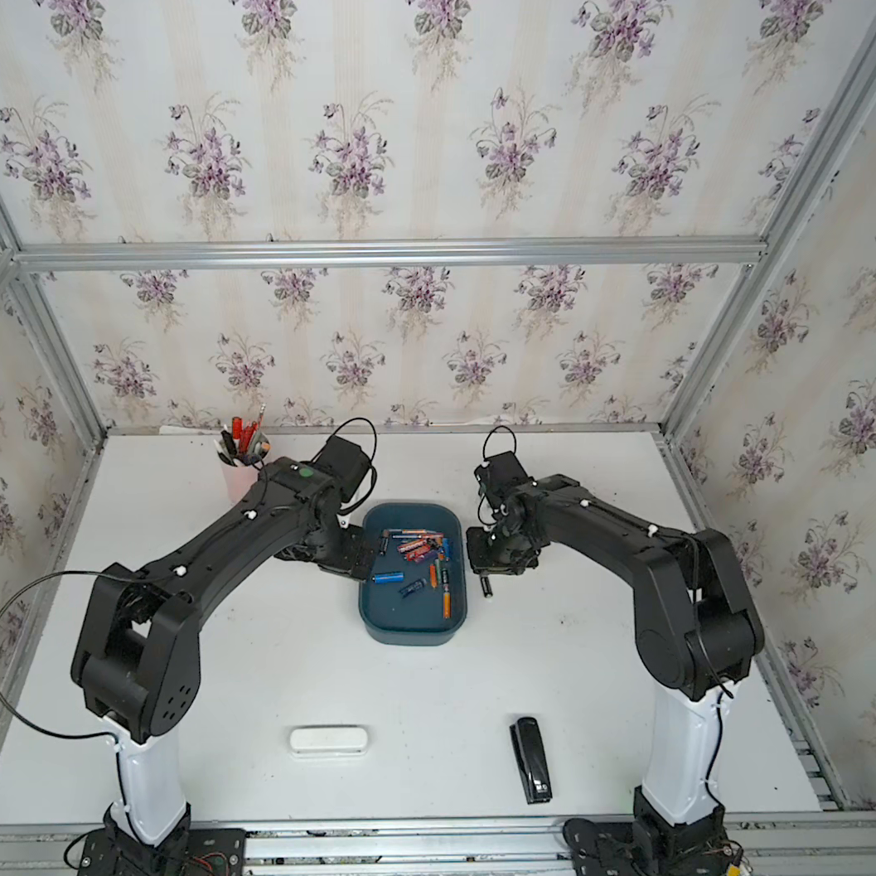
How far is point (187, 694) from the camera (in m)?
0.522
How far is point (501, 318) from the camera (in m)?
1.093
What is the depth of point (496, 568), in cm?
89.4
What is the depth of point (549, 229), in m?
0.975
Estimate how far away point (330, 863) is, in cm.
76.0
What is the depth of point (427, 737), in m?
0.845
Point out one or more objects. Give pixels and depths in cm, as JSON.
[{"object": "white eraser box", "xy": [318, 740], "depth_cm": 80.9}, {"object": "black stapler", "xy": [529, 751], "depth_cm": 80.7}]
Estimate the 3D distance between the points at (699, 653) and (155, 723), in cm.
46.9
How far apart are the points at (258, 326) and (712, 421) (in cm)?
87.9
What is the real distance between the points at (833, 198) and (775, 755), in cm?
80.0
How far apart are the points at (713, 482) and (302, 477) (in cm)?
91.1
